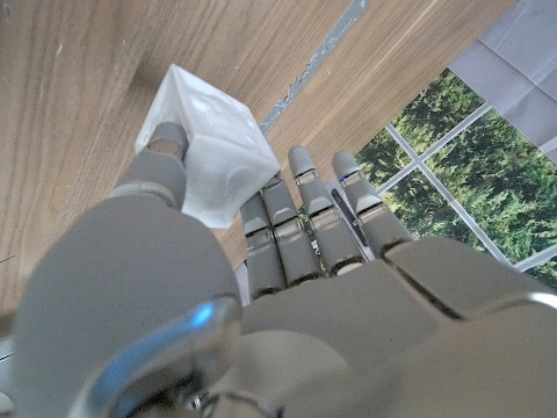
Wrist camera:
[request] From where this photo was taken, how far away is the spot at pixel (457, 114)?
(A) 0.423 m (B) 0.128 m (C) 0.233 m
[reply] A
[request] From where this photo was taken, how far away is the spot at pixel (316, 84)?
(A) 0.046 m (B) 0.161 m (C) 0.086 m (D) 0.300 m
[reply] D
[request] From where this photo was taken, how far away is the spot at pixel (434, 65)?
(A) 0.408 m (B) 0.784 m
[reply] A
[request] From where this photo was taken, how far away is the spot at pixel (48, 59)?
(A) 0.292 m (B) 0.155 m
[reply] B
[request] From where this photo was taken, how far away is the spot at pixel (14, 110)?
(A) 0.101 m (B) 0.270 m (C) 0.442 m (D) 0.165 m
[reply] D
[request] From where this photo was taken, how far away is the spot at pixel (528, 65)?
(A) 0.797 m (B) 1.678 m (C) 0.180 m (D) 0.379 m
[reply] D
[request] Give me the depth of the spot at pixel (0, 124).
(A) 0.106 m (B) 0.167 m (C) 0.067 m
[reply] B
